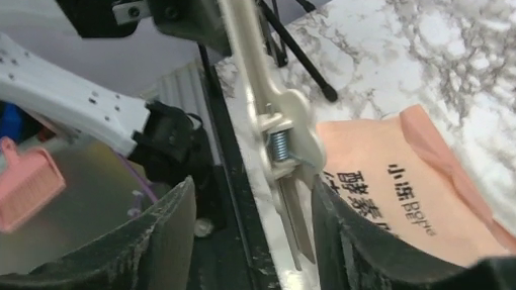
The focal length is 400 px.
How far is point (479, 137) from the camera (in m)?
0.48
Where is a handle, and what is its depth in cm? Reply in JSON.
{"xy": [7, 146], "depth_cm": 81.9}
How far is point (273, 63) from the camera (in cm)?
70.2
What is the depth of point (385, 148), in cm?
33.7
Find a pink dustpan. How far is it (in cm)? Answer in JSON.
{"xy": [31, 179], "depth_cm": 76.6}
